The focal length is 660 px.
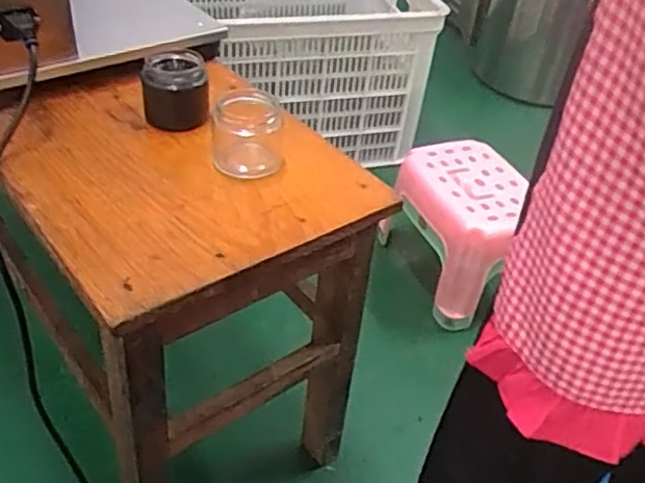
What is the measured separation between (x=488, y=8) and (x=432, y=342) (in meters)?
1.102

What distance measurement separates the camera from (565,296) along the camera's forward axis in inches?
17.97

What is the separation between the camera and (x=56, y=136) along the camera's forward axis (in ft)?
2.069

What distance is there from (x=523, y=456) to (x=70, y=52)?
637 millimetres

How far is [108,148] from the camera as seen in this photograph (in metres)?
0.633

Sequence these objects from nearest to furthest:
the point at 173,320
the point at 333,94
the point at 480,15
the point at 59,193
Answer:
the point at 173,320 → the point at 59,193 → the point at 333,94 → the point at 480,15

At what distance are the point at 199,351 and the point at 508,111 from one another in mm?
978

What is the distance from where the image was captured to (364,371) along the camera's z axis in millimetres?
1022

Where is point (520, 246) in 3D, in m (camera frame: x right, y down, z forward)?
(0.146, 0.003, 0.489)

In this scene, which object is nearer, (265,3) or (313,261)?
(313,261)

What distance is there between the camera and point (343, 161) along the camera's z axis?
2.132 ft

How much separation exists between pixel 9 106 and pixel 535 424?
57.1 centimetres

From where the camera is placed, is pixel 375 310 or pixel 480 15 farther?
pixel 480 15

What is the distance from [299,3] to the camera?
144.0cm

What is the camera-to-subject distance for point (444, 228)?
104.0 centimetres

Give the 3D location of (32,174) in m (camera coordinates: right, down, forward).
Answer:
(-0.256, -0.059, 0.587)

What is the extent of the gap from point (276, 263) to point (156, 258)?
0.320 feet

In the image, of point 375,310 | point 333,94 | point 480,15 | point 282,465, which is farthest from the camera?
point 480,15

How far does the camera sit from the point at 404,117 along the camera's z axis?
136.3 cm

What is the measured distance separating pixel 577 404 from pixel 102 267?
0.374m

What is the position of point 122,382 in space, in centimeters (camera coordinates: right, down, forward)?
(-17.1, 12.0, 56.5)

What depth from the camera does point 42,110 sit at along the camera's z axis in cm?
65.7

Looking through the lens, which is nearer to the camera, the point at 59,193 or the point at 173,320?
the point at 173,320
